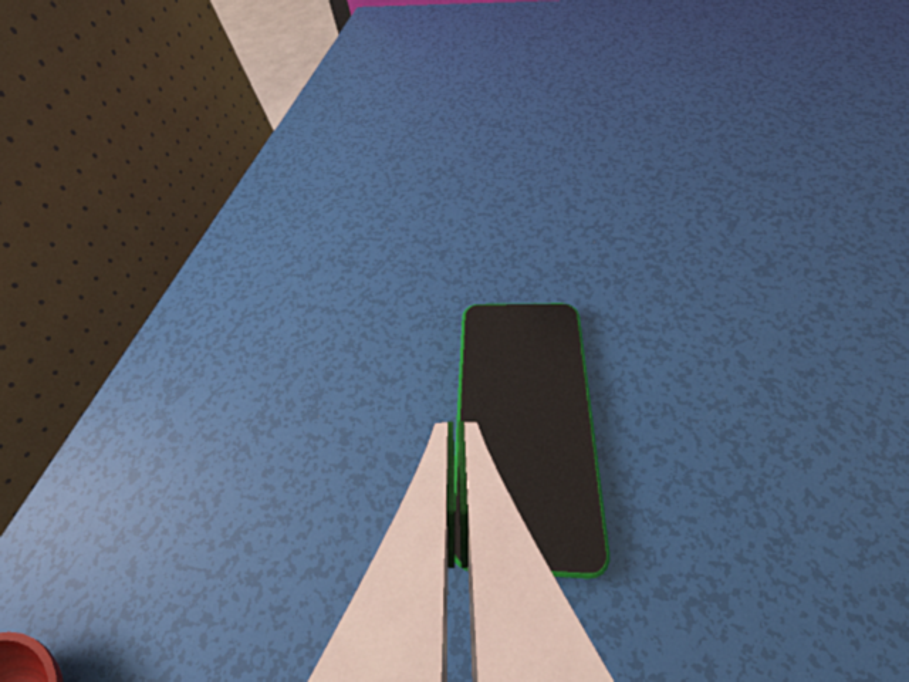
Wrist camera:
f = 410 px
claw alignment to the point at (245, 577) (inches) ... left 4, down 5
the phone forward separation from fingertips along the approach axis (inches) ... 4
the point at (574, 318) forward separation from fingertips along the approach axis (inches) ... 6
